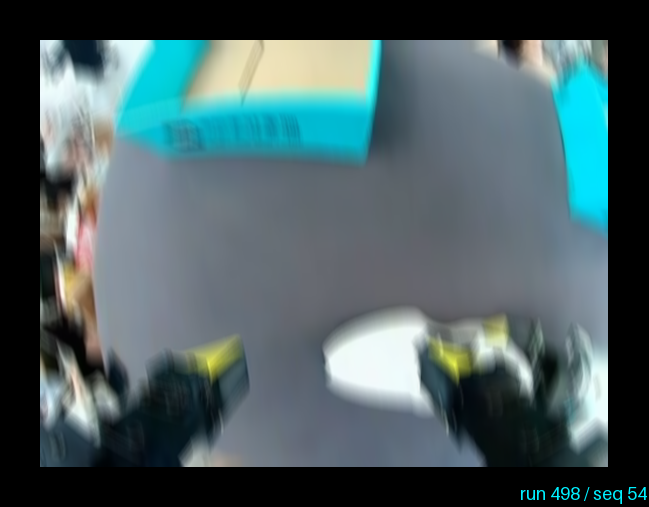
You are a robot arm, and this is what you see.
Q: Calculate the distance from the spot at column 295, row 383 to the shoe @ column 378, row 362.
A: 15.8 cm
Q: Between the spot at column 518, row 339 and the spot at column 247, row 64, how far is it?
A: 64.3 cm
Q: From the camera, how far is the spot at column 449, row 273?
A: 32.3 cm
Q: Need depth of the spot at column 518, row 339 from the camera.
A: 26.5 cm
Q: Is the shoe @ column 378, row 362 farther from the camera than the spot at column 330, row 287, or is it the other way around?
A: The spot at column 330, row 287
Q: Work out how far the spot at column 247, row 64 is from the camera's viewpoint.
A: 33.8 cm
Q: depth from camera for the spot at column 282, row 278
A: 34.9 cm
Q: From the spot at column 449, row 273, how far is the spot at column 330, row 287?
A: 17.4 cm
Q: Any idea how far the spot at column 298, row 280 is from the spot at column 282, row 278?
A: 2.4 cm
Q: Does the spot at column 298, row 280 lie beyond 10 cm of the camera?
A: Yes
